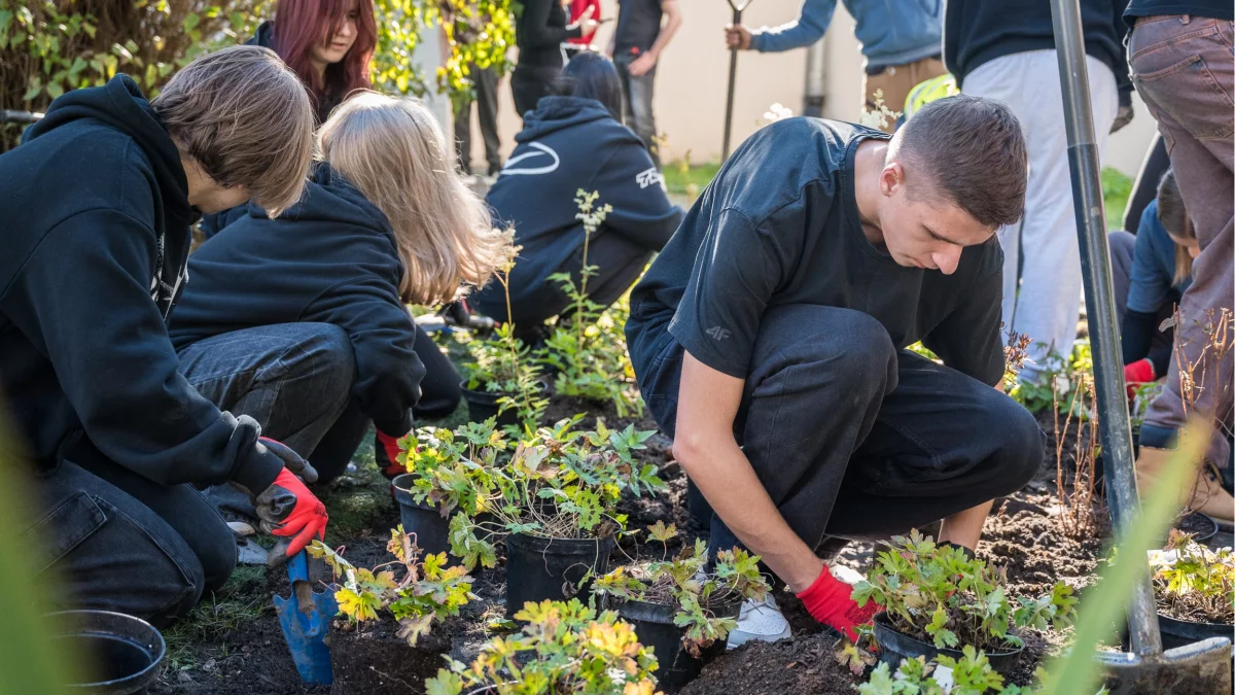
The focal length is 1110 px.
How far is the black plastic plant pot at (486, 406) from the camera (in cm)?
347.7
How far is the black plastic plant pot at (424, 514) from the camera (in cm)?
253.7
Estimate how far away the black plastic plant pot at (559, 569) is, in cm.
221.3
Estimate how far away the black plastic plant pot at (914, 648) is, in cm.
182.7
